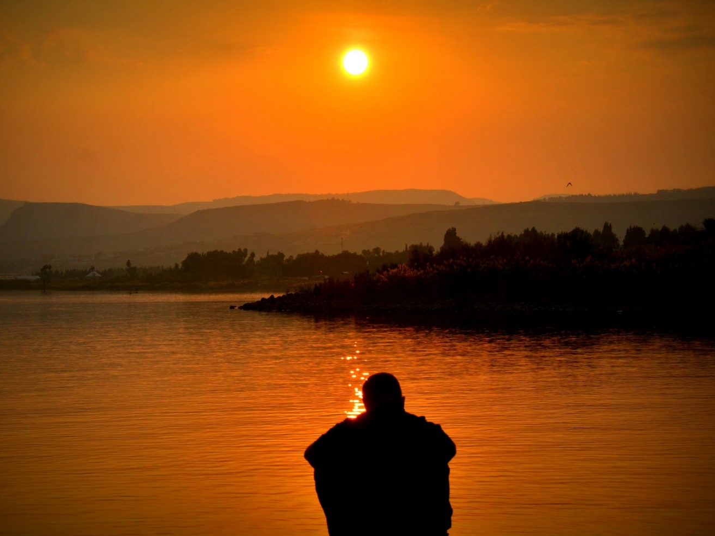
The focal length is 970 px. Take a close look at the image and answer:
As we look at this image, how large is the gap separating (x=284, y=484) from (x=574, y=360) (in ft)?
54.5

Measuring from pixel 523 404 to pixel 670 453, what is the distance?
522cm

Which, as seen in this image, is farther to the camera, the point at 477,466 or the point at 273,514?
the point at 477,466

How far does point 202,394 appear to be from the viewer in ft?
72.4

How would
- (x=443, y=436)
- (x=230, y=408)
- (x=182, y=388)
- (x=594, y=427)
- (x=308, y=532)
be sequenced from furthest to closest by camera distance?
(x=182, y=388) → (x=230, y=408) → (x=594, y=427) → (x=308, y=532) → (x=443, y=436)

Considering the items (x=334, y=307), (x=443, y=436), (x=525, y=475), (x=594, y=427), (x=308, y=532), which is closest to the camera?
(x=443, y=436)

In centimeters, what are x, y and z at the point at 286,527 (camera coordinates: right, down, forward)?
(-80, 293, 1093)

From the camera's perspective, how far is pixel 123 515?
11.4 metres

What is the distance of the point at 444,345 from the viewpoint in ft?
111

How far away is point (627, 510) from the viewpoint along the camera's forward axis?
11279 millimetres

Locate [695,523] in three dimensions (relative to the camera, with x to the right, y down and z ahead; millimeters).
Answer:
(3727, 2822, 10793)

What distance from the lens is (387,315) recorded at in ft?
186

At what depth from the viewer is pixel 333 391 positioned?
22.1 meters

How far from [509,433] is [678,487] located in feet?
13.3

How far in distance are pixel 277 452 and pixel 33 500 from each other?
4.06 m

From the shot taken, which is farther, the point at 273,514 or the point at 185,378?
the point at 185,378

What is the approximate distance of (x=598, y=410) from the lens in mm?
18345

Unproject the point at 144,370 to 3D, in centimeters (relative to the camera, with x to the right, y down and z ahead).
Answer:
(-615, 297, 2793)

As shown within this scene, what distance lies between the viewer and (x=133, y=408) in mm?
19912

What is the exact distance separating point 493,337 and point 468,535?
26.5 meters

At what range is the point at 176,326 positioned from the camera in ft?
167

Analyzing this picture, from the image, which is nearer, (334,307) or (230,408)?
(230,408)

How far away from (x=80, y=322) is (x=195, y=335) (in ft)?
52.5
